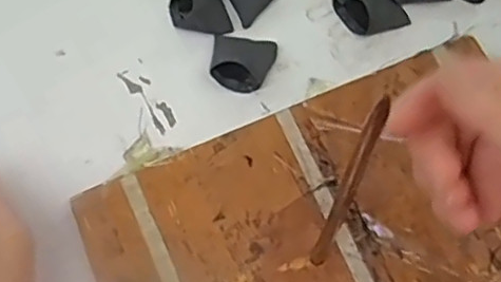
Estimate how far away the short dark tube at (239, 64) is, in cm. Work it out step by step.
Endpoints: (210, 61), (275, 61)
True span ≈ 4.1 cm
Span in pixels = 275 - 210 = 65 px
Focal length ≈ 650 px
Depth = focal length · true span / span in pixels = 650 · 4.1 / 65 = 41.0 cm
